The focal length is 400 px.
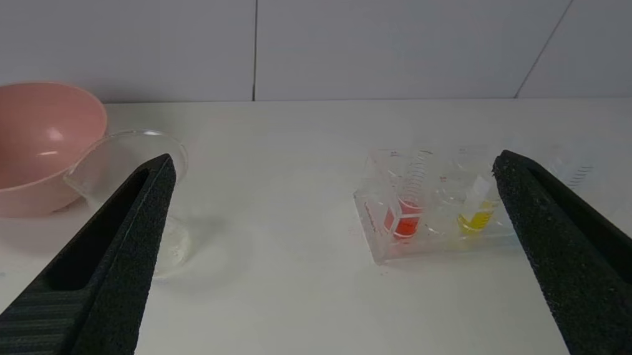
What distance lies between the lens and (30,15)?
40.1 cm

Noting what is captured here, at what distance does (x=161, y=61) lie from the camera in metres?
0.467

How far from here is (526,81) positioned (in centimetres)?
60.3

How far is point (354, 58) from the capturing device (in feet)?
1.695

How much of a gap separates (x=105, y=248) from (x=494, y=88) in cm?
62.2

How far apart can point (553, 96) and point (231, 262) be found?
0.560 metres

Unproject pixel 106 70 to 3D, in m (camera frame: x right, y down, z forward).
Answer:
(-0.245, -0.125, 0.462)

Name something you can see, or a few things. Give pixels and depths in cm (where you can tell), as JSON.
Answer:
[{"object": "yellow tube", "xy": [475, 219], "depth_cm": 41.1}, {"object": "beaker", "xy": [156, 142]}]

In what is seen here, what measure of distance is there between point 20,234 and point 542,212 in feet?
1.399

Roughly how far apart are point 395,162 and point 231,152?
7.47 inches

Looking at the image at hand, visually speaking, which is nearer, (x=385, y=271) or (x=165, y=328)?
(x=165, y=328)

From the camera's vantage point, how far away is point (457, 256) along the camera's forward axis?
409mm

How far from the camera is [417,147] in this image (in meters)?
0.509

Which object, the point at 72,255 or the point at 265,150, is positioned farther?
the point at 265,150

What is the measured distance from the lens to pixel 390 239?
393mm

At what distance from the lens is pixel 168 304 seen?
0.337 metres

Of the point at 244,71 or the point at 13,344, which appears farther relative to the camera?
the point at 244,71

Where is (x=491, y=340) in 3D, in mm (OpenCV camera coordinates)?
(152, 143, 352)
